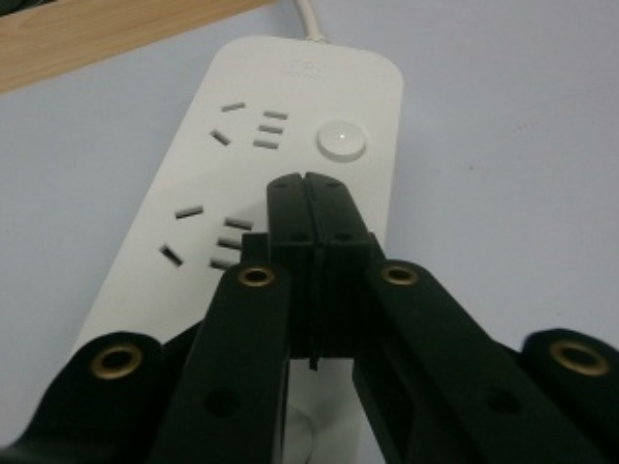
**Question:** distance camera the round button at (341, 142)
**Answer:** 12.5 centimetres.

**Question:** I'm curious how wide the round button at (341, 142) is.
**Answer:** 1.4 centimetres.

